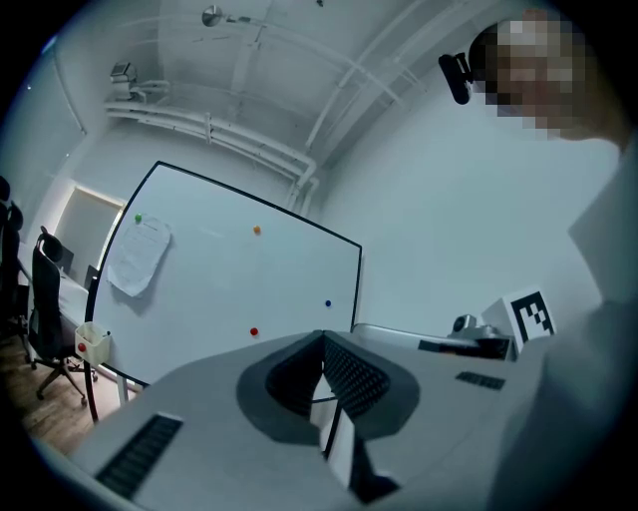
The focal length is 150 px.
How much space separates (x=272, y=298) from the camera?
1.928 ft

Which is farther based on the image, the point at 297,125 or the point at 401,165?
the point at 297,125

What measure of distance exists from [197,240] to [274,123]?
86.39 inches

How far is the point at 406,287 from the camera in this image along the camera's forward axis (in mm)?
614

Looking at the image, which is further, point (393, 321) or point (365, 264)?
point (365, 264)

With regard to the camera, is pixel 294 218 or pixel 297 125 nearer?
pixel 294 218

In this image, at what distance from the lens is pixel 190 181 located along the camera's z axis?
0.491 m

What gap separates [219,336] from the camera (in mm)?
454

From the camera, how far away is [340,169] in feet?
5.883

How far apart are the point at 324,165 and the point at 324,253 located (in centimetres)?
198.3

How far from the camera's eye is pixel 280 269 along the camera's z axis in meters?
0.632

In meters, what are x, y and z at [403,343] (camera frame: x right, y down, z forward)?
(0.060, 0.063, 0.091)

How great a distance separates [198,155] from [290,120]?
1300 millimetres

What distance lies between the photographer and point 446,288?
458 mm

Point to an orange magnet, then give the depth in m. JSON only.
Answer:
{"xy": [256, 231], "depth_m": 0.613}

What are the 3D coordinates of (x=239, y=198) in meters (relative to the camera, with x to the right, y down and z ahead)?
(-0.355, -0.256, 0.597)

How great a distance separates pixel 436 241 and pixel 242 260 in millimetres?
810

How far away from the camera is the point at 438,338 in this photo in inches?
3.22
